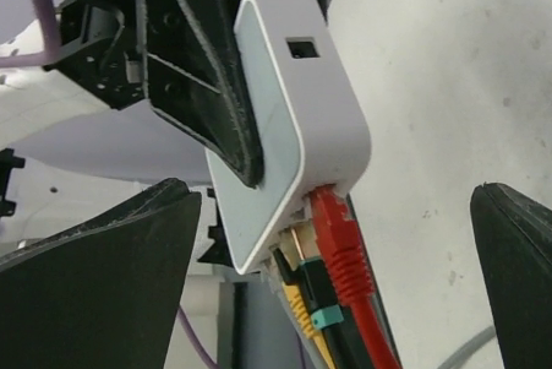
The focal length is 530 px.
(1) If the photo were rotated 90 degrees clockwise, which would be further left: the yellow plug seen at (298, 302) or the switch seen at (300, 135)?
1. the switch
2. the yellow plug
Solution: 2
(2) If this image loads line by line from the bottom up, which of the red plug seen at (342, 247) or the switch seen at (300, 135) appears on screen first?
1. the red plug
2. the switch
Solution: 1
